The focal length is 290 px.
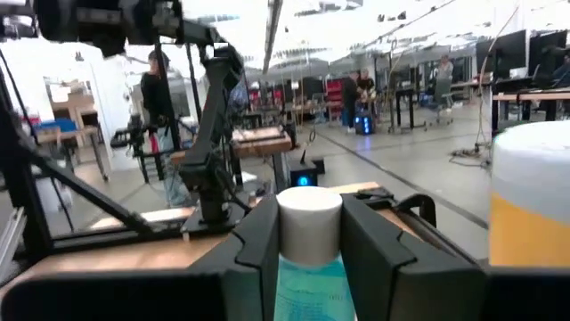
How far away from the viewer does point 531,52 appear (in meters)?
3.17

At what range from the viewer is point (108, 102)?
461.6 cm

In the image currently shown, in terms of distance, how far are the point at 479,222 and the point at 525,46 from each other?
7.430ft

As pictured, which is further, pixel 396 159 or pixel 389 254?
pixel 396 159

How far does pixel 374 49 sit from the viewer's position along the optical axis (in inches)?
224.13

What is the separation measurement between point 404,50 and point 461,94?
1368mm

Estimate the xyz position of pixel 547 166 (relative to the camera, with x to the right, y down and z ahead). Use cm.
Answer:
(10.7, 0.3, 11.7)

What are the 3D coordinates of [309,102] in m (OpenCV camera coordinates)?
(0.523, -1.122, 5.908)

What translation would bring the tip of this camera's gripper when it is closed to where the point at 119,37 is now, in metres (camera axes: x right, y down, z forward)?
(-0.207, -0.162, 0.235)

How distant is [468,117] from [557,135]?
20.837 ft

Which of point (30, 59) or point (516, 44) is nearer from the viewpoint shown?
point (516, 44)

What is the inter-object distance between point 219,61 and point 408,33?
5.90 m

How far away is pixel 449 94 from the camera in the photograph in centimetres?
551.6

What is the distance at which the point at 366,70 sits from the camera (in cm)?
580.2

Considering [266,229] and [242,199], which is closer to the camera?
[266,229]

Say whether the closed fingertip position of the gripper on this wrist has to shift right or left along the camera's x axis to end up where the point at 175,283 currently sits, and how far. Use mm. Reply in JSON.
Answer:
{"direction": "left", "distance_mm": 24}

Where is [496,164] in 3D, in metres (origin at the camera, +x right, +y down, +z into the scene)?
(0.110, 0.003, 0.149)

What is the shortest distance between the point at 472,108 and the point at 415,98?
1012 mm

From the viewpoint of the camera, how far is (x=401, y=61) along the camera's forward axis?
5689 millimetres

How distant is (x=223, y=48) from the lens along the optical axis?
2.097ft

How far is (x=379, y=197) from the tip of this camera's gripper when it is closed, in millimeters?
541

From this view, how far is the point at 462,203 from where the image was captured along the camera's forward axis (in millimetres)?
2556

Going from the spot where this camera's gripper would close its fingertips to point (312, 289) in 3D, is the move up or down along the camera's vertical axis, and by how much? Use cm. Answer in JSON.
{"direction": "down", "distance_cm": 2.4}

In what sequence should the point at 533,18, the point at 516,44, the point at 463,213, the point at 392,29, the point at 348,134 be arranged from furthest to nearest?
the point at 348,134 > the point at 392,29 > the point at 533,18 > the point at 516,44 > the point at 463,213

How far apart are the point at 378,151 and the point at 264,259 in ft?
16.19

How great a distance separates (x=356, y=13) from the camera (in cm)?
552.6

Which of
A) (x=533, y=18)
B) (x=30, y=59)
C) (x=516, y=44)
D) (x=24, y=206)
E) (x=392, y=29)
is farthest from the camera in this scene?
(x=392, y=29)
